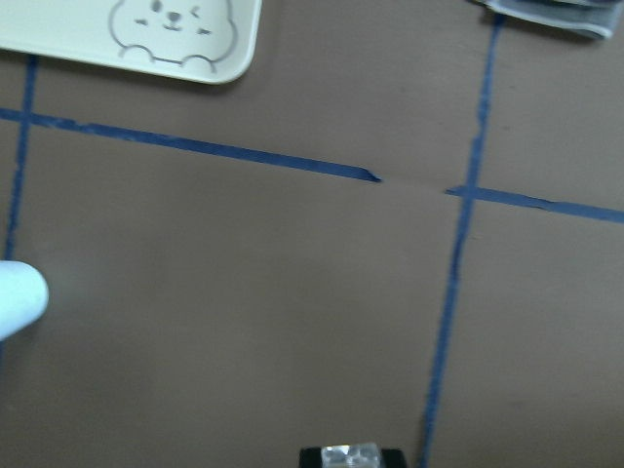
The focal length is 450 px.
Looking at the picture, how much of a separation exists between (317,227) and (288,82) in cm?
12.7

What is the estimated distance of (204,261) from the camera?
398 mm

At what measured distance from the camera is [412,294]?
386 mm

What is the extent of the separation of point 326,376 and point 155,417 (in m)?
0.16

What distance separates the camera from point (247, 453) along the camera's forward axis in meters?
0.40

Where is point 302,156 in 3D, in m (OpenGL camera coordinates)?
(-0.009, 0.066, -0.389)

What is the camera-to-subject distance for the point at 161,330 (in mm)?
403

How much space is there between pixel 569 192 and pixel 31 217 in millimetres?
470

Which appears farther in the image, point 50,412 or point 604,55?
point 50,412

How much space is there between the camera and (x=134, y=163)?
39.9 cm

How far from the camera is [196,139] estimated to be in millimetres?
394

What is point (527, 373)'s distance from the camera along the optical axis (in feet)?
1.25

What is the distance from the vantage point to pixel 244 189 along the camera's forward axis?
0.39 m

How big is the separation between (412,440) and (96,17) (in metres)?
0.46

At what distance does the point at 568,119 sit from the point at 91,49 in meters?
0.41

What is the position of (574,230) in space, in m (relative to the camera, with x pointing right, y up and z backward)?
(0.218, 0.002, -0.375)

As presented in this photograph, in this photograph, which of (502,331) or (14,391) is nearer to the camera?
(502,331)

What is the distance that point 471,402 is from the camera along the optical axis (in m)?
0.39

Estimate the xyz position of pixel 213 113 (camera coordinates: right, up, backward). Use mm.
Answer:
(-87, 104, -392)

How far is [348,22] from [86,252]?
30.6cm
